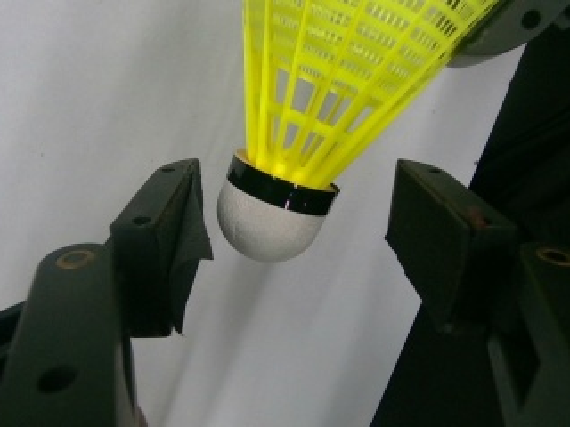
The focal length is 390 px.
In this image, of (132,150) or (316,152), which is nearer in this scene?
(316,152)

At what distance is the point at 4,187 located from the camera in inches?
5.49

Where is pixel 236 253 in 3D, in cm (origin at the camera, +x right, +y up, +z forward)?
(-2.0, -1.6, 15.8)

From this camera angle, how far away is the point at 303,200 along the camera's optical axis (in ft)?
0.281

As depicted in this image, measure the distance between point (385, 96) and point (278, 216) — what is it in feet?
0.110

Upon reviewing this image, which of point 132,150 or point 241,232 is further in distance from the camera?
point 132,150

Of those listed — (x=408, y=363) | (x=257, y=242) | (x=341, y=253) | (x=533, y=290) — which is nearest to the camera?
(x=533, y=290)

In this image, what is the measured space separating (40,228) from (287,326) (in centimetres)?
10.6

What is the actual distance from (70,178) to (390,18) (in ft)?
0.413

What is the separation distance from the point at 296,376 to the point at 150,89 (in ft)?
0.438

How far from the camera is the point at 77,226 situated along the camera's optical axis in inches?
5.74

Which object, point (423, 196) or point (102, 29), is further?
point (102, 29)

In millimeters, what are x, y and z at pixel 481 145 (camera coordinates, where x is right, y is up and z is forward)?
(85, 30, 168)

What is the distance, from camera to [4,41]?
0.436ft

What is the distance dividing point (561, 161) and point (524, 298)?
0.751 ft

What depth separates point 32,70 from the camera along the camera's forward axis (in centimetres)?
13.6

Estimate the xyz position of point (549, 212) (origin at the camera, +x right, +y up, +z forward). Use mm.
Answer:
(167, 1, 244)

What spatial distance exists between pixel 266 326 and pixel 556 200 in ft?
0.669

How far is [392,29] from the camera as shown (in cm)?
7.0

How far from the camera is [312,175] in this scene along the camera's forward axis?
86 millimetres

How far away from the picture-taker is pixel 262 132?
82 mm

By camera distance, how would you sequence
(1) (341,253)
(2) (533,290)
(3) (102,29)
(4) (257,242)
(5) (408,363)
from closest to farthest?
(2) (533,290), (4) (257,242), (3) (102,29), (1) (341,253), (5) (408,363)

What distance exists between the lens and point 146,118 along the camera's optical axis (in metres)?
0.145
